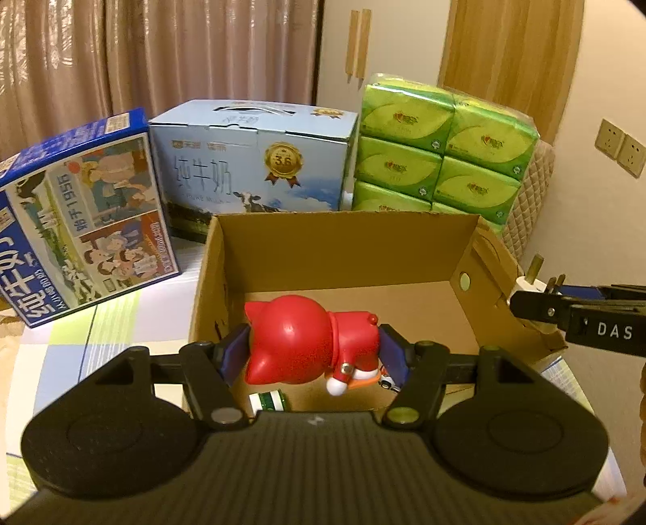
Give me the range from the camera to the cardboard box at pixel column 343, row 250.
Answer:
35.8 centimeters
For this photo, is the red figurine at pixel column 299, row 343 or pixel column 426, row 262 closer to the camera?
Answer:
the red figurine at pixel column 299, row 343
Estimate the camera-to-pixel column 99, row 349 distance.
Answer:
29.6 centimeters
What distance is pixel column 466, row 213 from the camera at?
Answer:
42.8 centimeters
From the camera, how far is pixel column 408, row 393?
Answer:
7.0 centimeters
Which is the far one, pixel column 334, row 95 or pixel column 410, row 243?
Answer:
pixel column 334, row 95
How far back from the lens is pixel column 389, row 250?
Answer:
36.8 centimeters
